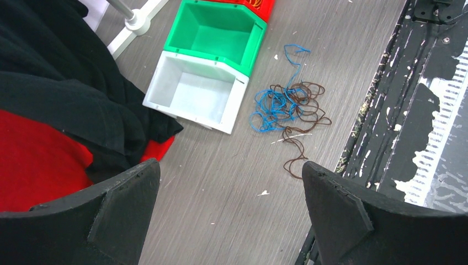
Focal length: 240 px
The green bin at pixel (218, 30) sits 547 mm from the camera.
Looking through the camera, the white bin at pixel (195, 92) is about 537 mm away.
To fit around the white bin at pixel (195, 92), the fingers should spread 120 mm.
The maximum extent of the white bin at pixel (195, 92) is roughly 184 mm.
